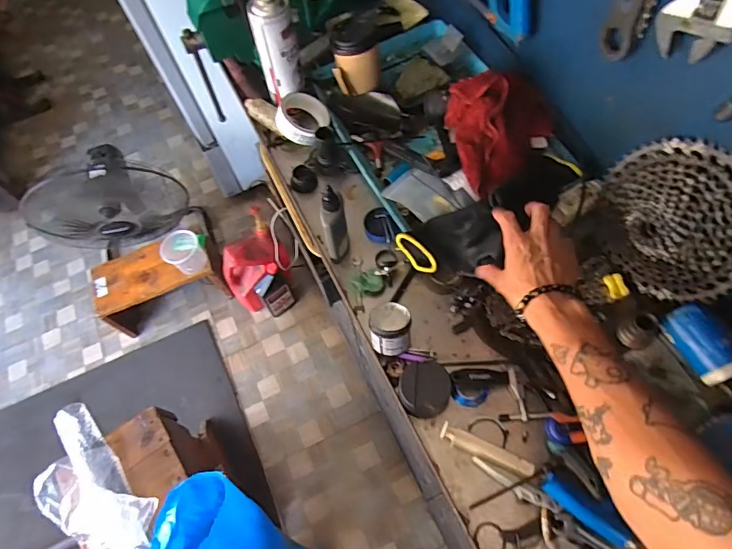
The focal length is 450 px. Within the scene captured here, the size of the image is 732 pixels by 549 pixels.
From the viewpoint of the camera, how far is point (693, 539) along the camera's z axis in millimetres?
303

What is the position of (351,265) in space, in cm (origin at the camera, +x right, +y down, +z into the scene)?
(-2.2, -1.3, 69.0)

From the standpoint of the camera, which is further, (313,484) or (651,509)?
(313,484)

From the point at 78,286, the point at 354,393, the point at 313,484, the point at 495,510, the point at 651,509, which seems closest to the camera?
the point at 651,509

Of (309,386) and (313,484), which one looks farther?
(309,386)

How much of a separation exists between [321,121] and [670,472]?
70.0 cm

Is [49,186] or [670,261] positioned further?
[49,186]

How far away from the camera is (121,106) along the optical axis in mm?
2193

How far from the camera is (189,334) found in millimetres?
1661

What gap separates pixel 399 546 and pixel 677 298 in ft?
3.434

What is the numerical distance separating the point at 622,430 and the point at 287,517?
1244 millimetres

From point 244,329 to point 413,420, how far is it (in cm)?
117.8

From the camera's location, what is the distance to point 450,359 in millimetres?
609

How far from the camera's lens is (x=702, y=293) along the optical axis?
555 mm

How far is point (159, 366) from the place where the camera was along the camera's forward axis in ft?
5.289

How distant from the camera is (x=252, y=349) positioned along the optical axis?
159.9 centimetres

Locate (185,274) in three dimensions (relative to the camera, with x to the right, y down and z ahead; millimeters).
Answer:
(-596, -1, 1471)

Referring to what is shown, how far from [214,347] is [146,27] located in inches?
40.12

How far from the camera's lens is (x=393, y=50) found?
0.890 metres

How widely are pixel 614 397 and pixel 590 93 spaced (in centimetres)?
44.9

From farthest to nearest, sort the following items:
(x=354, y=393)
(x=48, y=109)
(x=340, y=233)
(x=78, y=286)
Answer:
(x=48, y=109)
(x=78, y=286)
(x=354, y=393)
(x=340, y=233)

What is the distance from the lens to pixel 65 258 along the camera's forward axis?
6.082ft

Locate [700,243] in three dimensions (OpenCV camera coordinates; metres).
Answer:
(0.376, -0.035, 0.524)
